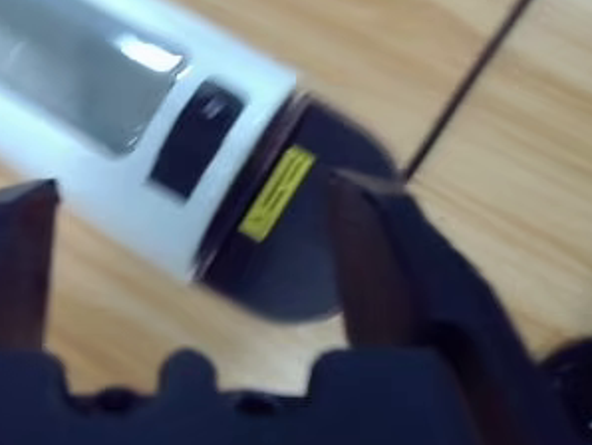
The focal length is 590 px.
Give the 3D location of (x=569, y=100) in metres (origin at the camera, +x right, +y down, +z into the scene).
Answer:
(0.194, -0.089, 0.469)

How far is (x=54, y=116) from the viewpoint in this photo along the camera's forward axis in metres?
0.22

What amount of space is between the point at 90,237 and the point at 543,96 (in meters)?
0.35

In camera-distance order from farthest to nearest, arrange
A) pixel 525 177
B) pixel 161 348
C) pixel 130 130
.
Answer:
pixel 525 177
pixel 161 348
pixel 130 130

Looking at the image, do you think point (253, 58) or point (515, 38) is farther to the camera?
point (515, 38)

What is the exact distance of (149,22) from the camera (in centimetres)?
23.2

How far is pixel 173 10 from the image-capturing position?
24.4cm

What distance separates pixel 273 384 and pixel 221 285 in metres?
0.18

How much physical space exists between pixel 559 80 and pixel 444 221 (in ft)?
0.44

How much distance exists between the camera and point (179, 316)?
1.416 feet

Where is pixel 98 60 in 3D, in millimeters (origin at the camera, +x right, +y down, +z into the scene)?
(-78, -65, 224)

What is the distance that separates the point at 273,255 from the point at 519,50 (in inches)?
11.70

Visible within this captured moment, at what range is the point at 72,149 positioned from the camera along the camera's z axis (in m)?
0.23

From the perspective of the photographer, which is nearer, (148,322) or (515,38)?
(148,322)

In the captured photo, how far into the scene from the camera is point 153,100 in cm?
22.4

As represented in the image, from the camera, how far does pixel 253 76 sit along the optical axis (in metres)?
0.23

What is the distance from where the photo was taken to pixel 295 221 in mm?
277
